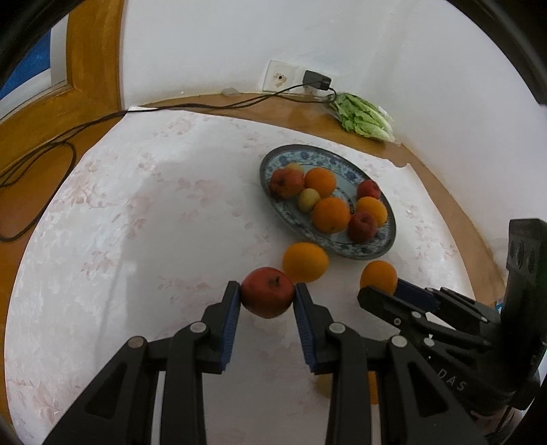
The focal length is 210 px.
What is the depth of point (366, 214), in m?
0.19
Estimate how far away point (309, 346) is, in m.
0.07
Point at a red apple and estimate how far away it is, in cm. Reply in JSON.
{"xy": [267, 297], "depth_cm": 10.3}
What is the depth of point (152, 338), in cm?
11.3
